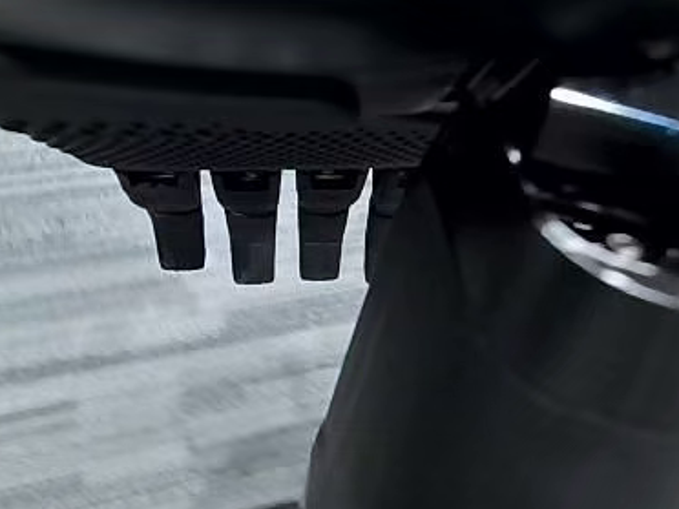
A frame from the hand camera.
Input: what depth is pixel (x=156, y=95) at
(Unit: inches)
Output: 2.5 inches.
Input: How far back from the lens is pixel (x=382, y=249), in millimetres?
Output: 87 millimetres.
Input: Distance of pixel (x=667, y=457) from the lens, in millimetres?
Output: 70 millimetres.
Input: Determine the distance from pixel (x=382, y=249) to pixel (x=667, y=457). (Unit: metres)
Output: 0.044 metres.
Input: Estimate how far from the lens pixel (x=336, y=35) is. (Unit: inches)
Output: 2.3 inches.
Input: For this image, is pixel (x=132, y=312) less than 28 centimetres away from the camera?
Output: No.
